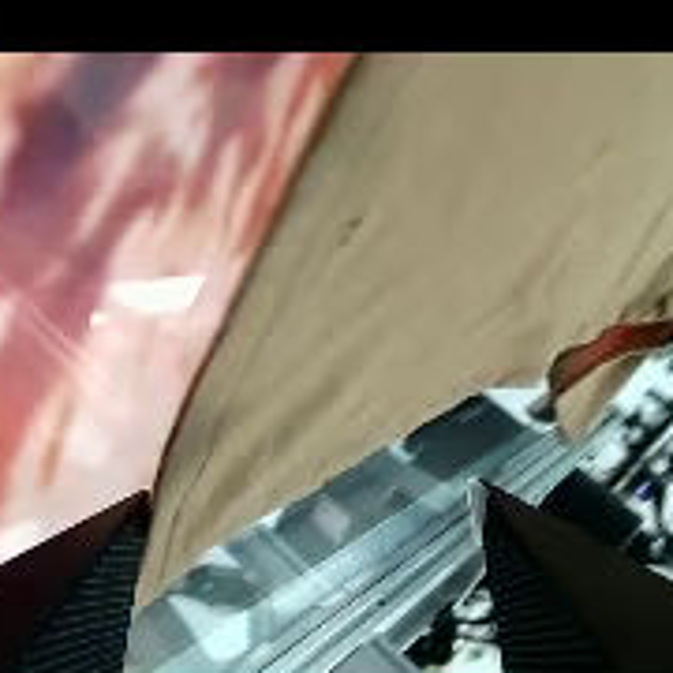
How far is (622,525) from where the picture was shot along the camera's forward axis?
72.3cm

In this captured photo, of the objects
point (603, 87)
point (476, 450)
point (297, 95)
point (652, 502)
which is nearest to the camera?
point (297, 95)

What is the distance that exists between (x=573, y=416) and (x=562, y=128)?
1.169 ft

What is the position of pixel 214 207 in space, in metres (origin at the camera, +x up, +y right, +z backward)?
(0.021, -0.020, -0.145)

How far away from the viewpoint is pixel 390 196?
0.186 m

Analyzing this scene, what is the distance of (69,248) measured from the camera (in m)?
0.128

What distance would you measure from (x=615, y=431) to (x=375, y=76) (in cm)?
75.4

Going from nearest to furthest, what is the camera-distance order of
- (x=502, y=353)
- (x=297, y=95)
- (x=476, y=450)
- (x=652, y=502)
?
1. (x=297, y=95)
2. (x=502, y=353)
3. (x=476, y=450)
4. (x=652, y=502)

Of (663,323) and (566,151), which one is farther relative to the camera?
(663,323)

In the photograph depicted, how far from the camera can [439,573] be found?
53.6cm

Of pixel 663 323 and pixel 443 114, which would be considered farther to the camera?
pixel 663 323

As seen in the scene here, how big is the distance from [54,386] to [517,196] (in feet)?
0.466

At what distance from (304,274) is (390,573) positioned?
35.2 cm

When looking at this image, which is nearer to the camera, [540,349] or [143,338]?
[143,338]

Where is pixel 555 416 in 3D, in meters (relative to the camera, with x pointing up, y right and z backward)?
(-0.049, 0.133, -0.550)

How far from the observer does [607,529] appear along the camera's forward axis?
0.722 m

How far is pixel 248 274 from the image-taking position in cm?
16.5

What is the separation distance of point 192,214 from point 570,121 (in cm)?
13.0

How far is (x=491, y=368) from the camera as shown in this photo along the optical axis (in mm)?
329

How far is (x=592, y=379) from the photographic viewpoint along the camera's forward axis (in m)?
0.525

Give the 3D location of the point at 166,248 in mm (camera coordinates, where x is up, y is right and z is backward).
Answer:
(14, -27, -143)

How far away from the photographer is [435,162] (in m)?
0.192

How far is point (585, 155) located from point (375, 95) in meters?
0.122
